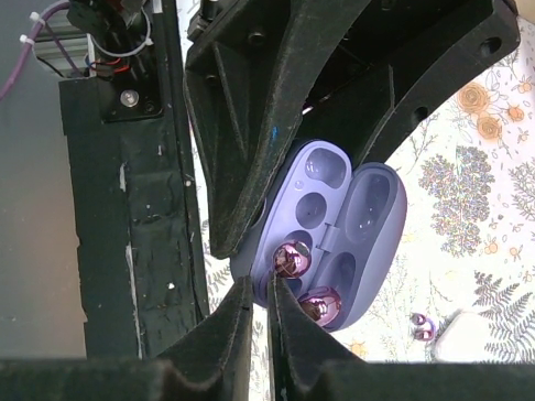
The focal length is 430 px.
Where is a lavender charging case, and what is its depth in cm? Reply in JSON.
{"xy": [346, 213], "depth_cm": 15.9}
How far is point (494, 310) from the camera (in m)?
0.479
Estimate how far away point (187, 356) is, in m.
0.081
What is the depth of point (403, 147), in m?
0.498
